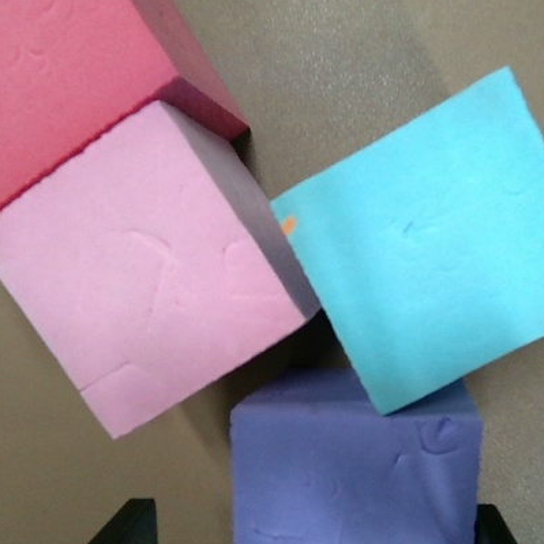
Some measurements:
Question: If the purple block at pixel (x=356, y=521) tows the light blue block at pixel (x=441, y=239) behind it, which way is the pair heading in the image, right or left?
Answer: left

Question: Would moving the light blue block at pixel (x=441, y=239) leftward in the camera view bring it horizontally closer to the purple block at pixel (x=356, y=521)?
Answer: yes

